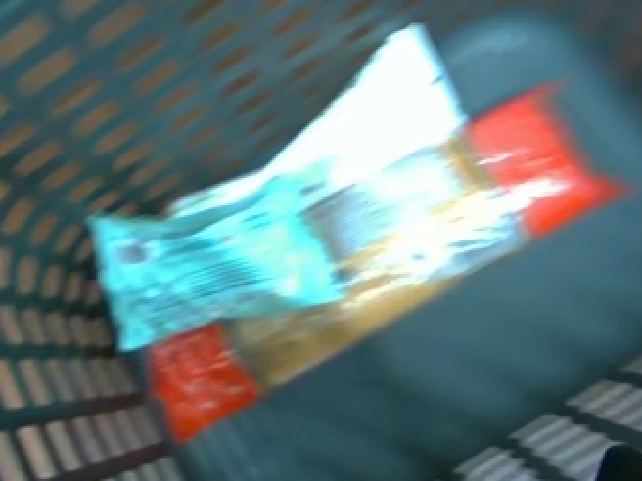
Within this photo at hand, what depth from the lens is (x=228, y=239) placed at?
14.03 inches

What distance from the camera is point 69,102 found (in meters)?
0.284

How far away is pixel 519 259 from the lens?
1.334 feet

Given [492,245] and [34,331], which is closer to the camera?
[34,331]

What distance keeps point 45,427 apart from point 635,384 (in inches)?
11.80

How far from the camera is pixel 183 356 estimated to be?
38.6 centimetres

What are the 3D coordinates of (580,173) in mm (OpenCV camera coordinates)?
(158, -41, 408)

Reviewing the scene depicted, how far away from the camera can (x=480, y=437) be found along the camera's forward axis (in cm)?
38.3

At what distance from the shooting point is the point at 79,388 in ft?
1.113

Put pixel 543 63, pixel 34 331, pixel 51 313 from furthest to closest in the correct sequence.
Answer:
pixel 543 63, pixel 51 313, pixel 34 331

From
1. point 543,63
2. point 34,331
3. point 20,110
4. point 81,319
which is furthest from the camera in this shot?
point 543,63

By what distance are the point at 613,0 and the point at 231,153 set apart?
0.772 feet

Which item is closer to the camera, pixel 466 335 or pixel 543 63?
pixel 466 335

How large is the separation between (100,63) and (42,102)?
0.032 metres

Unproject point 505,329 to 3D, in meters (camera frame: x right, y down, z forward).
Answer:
(0.112, 0.055, 0.399)

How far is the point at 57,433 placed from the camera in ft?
0.973

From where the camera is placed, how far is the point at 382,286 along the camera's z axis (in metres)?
0.385

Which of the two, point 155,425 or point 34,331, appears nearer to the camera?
point 34,331

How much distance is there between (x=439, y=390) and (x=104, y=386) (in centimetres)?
20.2

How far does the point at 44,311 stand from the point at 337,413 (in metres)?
0.187

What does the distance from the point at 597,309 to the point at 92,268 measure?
1.025 feet

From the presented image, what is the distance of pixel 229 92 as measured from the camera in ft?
1.142

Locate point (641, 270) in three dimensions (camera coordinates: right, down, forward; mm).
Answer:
(190, 18, 398)
